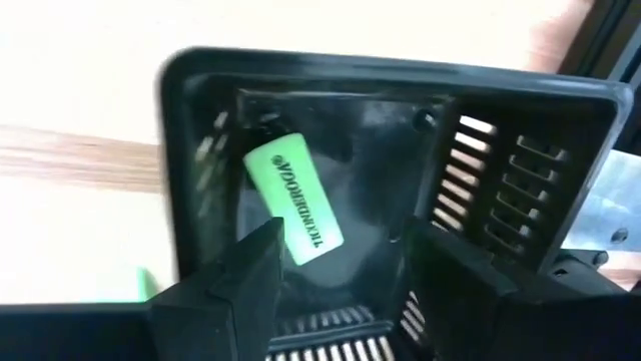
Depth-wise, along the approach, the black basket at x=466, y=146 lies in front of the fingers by 2.5 centimeters.
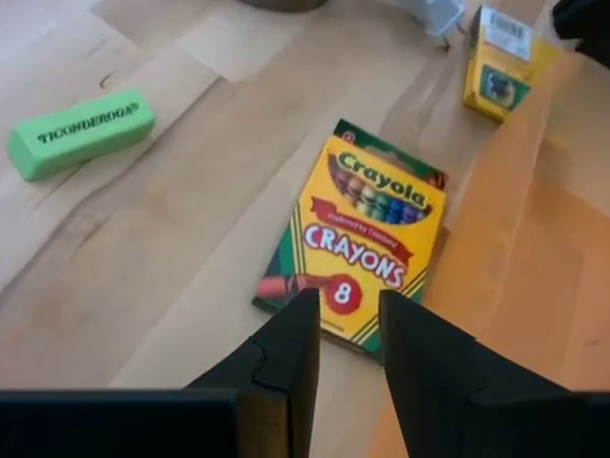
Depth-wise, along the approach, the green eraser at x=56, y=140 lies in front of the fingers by 7.4 centimeters.
